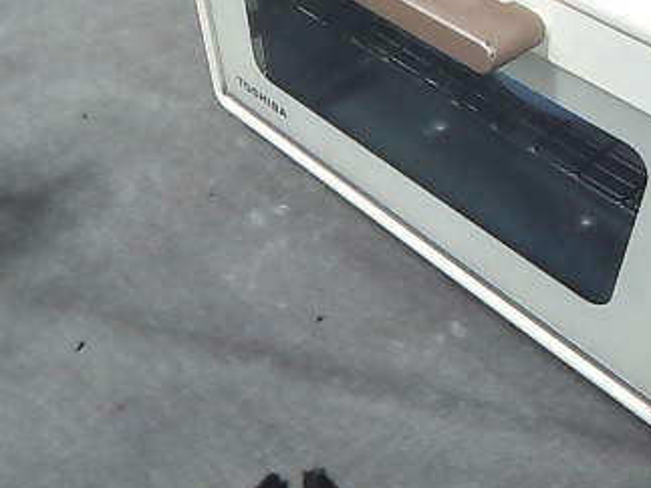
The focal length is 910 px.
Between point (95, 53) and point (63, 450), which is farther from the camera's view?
point (95, 53)

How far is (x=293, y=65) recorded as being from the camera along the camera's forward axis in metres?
0.470

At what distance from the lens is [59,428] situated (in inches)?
16.88

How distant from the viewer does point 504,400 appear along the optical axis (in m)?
0.427

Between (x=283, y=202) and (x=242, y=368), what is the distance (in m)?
0.112

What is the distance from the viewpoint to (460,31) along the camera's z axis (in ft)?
0.982

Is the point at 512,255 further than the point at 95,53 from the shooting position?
No

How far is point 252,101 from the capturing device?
52.4cm

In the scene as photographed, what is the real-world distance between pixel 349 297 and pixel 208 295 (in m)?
0.074

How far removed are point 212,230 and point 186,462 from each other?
0.467 ft

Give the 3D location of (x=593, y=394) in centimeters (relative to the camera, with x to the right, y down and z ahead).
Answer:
(12.4, 7.0, 42.5)

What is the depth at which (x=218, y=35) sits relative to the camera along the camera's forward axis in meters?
0.511

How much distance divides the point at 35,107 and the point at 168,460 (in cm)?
27.7

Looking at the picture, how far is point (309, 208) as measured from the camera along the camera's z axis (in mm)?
512

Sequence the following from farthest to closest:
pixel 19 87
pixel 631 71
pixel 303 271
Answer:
pixel 19 87
pixel 303 271
pixel 631 71

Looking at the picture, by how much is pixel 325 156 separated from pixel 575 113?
197 millimetres

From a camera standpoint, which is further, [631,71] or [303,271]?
[303,271]

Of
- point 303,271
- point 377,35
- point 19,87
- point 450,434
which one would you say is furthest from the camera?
point 19,87

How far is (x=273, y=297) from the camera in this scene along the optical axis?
0.473m

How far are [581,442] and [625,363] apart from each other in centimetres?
5.3

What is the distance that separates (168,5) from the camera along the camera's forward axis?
0.647 metres

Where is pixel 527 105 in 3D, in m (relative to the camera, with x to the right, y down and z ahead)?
(0.073, -0.050, 0.337)

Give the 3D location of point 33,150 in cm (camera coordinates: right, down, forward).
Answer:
(-18.0, -5.8, 55.7)
